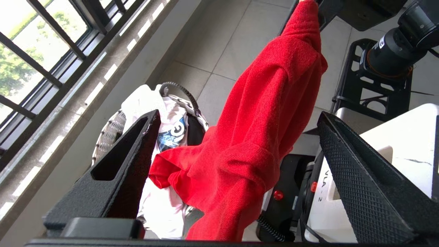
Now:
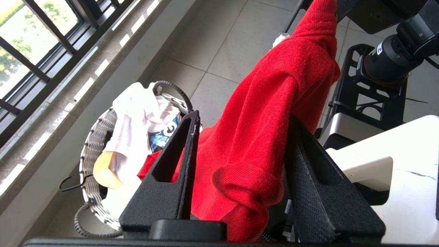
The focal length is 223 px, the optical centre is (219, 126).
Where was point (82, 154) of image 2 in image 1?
[94, 155]
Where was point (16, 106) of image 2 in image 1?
[32, 111]
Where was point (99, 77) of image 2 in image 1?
[108, 81]
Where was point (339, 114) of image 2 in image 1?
[342, 109]
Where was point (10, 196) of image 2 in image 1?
[28, 196]
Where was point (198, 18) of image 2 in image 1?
[203, 20]
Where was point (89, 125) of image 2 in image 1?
[99, 127]
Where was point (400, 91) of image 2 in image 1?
[405, 84]
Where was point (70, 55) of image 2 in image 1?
[80, 61]
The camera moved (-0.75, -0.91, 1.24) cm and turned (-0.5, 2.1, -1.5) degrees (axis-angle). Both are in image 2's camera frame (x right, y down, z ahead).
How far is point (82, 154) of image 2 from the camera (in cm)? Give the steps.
In image 1: (94, 155)
Lens distortion: small
Corrected for the turn = (94, 155) rotated by (0.5, -2.1, 1.5) degrees = (82, 150)
Parallax in y = 150 - 154 = -4 px, too small to triangulate
Depth ≈ 61.2 cm
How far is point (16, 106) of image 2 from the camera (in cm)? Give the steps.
In image 1: (32, 111)
Lens distortion: small
Corrected for the turn = (32, 111) rotated by (0.5, -2.1, 1.5) degrees = (18, 103)
Parallax in y = 103 - 106 = -3 px, too small to triangulate
Depth ≈ 67.1 cm
